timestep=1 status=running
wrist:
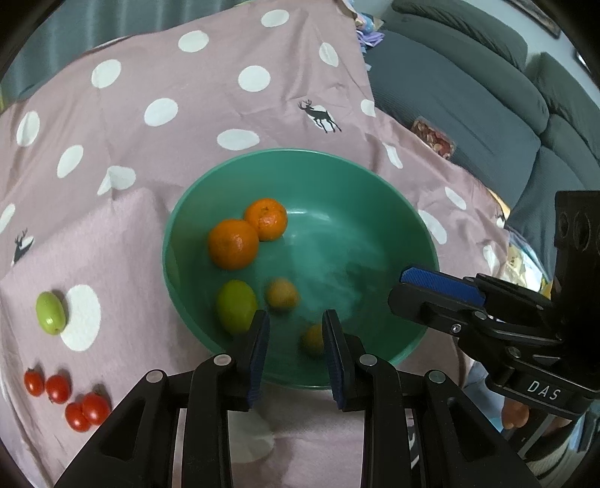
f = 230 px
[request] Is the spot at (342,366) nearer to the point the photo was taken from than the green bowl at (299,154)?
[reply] yes
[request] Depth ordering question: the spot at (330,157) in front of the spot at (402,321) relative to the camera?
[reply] no
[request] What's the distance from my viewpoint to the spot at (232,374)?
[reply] 2.9 in
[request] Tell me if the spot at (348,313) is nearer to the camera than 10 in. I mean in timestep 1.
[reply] yes
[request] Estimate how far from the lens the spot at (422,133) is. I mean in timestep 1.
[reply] 17.8 in
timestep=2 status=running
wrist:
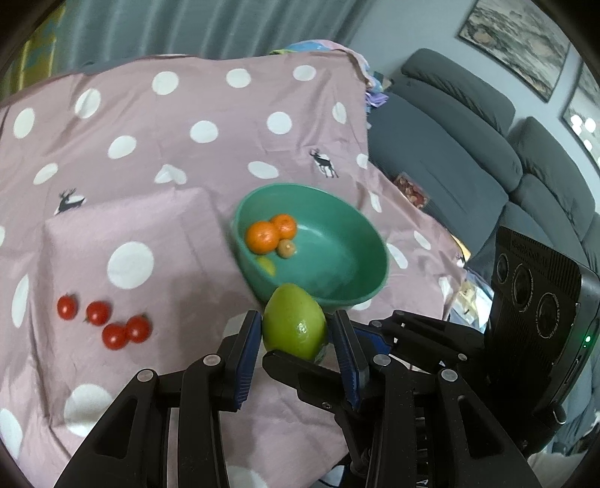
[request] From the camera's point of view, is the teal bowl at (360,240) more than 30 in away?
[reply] no
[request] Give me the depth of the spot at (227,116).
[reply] 19.1 in
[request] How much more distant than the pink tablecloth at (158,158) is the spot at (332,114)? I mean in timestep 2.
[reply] 7.7 in
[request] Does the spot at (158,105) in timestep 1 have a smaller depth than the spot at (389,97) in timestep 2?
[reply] yes
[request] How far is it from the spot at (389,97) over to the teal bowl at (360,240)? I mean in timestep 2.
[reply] 30.5 in
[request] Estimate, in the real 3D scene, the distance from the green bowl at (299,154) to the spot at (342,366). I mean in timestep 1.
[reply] 7.7 in
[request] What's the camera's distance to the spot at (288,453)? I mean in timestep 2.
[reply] 6.7 in
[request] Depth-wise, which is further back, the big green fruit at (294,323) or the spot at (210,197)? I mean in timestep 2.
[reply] the spot at (210,197)
